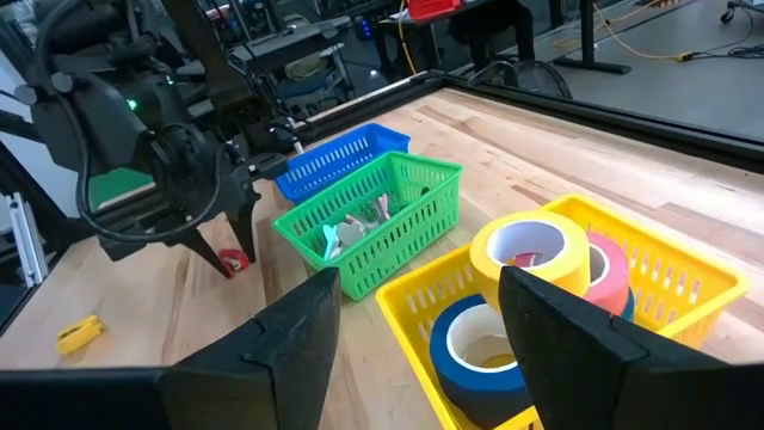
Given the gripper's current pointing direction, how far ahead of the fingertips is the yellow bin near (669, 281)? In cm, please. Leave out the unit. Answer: 8.6
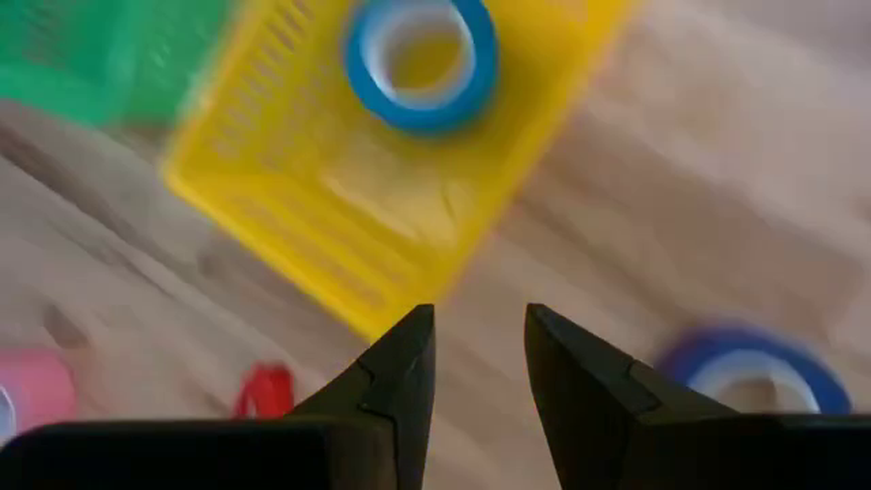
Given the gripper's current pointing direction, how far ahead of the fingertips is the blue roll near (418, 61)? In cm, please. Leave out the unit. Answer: 10.9
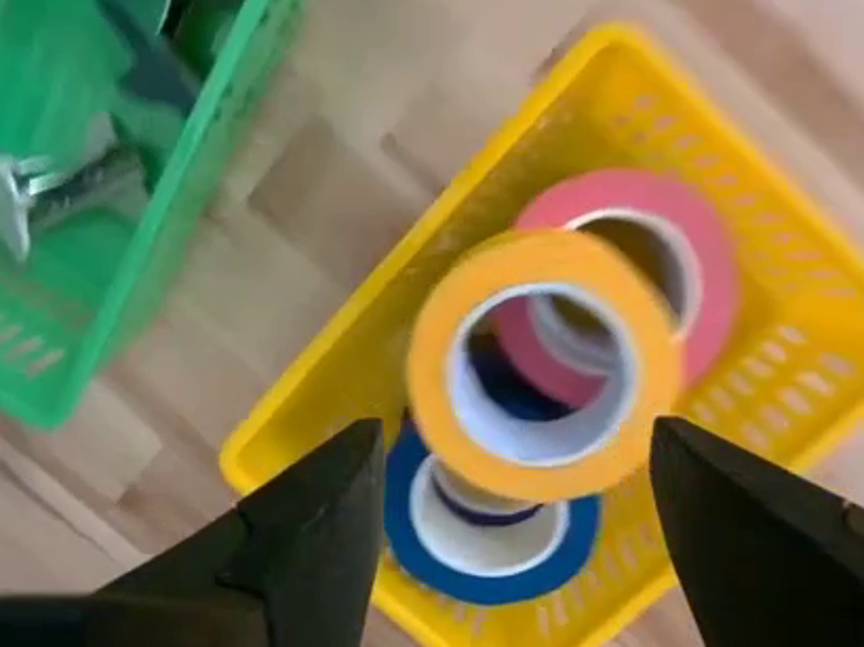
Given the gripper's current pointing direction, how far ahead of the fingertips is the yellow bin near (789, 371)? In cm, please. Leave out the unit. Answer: 8.2
